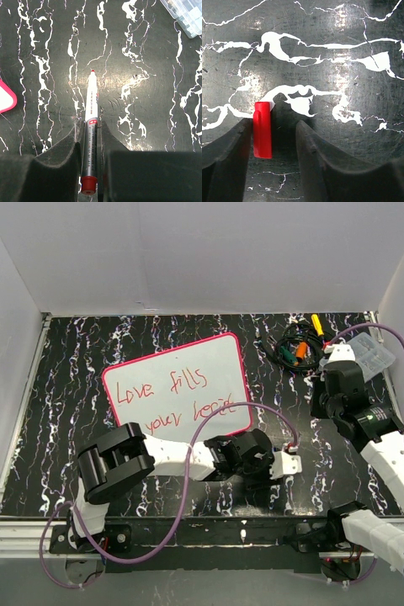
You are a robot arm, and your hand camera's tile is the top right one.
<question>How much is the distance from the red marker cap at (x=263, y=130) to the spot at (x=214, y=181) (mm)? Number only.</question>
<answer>87</answer>
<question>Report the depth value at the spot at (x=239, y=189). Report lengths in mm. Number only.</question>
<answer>98</answer>
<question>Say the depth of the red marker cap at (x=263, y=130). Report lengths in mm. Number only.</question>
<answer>145</answer>
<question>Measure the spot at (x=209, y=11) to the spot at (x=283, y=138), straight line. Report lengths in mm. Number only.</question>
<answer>111</answer>
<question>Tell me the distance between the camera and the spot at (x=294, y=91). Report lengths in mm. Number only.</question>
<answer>152</answer>
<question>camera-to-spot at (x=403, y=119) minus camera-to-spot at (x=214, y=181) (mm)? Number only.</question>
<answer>99</answer>
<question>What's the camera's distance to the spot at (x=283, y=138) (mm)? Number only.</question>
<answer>154</answer>
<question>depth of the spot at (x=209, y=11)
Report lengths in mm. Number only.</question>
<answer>146</answer>
